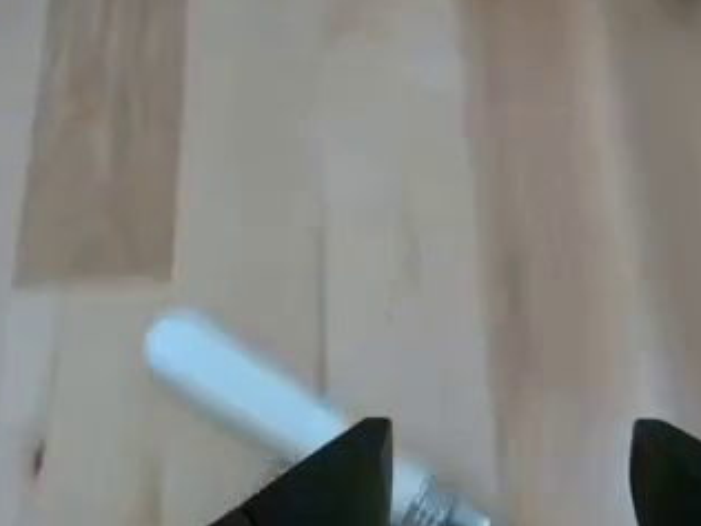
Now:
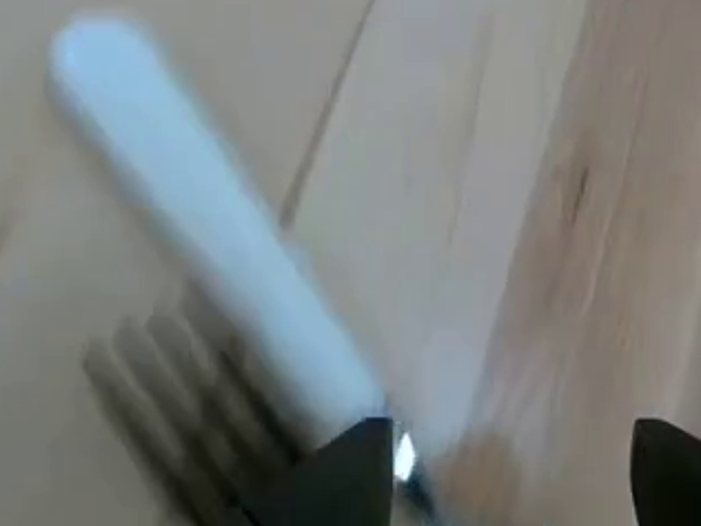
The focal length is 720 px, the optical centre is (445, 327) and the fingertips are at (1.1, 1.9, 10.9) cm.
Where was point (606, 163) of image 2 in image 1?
[532, 252]
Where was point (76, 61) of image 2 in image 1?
[161, 347]
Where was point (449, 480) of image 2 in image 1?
[504, 520]
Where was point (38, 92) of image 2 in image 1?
[146, 376]
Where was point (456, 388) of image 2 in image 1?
[481, 456]
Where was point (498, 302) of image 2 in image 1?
[487, 385]
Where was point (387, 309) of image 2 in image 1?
[412, 421]
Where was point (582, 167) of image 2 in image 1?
[512, 261]
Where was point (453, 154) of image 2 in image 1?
[416, 295]
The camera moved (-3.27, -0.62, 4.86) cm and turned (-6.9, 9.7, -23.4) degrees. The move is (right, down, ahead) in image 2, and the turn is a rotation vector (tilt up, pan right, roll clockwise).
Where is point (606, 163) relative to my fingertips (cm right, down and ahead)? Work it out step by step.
In image 1: (532, 252)
Lens distortion: small
Without the rotation = (532, 252) rotated by (6.9, -9.7, 23.4) degrees = (454, 183)
Shift in x = 454 − 606 = -152 px
Pixels from centre = 454 − 445 = 9 px
Depth = (focal length × move right − pixels from centre × move ahead) ÷ shift = (720 × (-3.27) − 9 × 4.86) ÷ (-152) = (-2354.4 − 43.74) ÷ (-152) = -2398.14 ÷ (-152) = 15.8 cm
Right of the camera = (x − centre x) × depth ÷ focal length = (606 − 445) × 15.8 ÷ 720 = 3.5 cm
Down from the camera = (y − centre y) × depth ÷ focal length = (163 − 327) × 15.8 ÷ 720 = -3.6 cm
Offset = (right, down, depth) − fingertips = (3.5, -3.6, 15.8) − (1.1, 1.9, 10.9) = (2.4, -5.5, 4.9) cm
Is that point where the fingertips would close? no
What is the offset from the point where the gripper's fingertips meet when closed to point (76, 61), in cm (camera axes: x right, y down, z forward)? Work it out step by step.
In image 1: (161, 347)
Lens distortion: small
Without the rotation = (161, 347) rotated by (6.9, -9.7, 23.4) degrees = (43, 108)
Shift in y = 108 − 61 = 47 px
Pixels from centre = 108 − 327 = -219 px
Depth = (focal length × move down − pixels from centre × move ahead) ÷ shift = (720 × (-0.62) − (-219) × 4.86) ÷ 47 = (-446.4 − (-1064.34)) ÷ 47 = 617.94 ÷ 47 = 13.1 cm
Right of the camera = (x − centre x) × depth ÷ focal length = (76 − 445) × 13.1 ÷ 720 = -6.7 cm
Down from the camera = (y − centre y) × depth ÷ focal length = (61 − 327) × 13.1 ÷ 720 = -4.8 cm
Offset = (right, down, depth) − fingertips = (-6.7, -4.8, 13.1) − (1.1, 1.9, 10.9) = (-7.8, -6.7, 2.2) cm
Is that point where the fingertips would close? no
